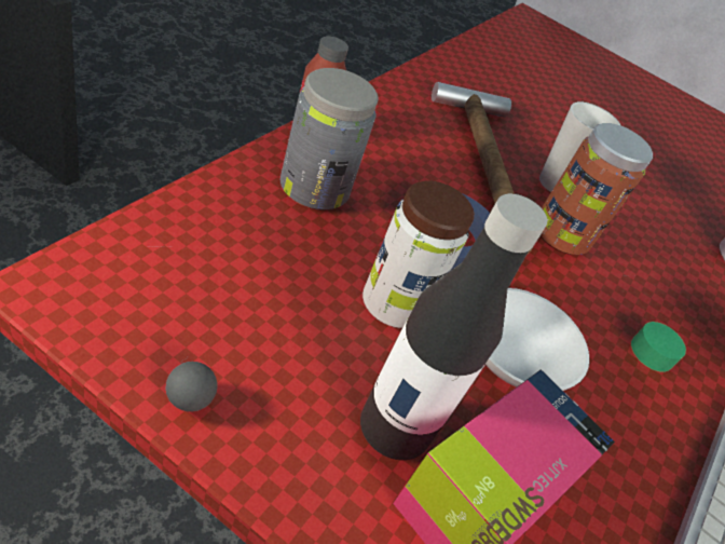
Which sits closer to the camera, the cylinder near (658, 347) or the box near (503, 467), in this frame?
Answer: The box
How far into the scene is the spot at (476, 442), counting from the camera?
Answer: Around 16.7 inches
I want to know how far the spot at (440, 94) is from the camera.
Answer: Around 34.3 inches
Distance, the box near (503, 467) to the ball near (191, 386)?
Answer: Around 8.6 inches
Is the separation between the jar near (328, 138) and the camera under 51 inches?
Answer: Yep
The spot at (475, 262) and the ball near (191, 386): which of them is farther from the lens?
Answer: The ball near (191, 386)
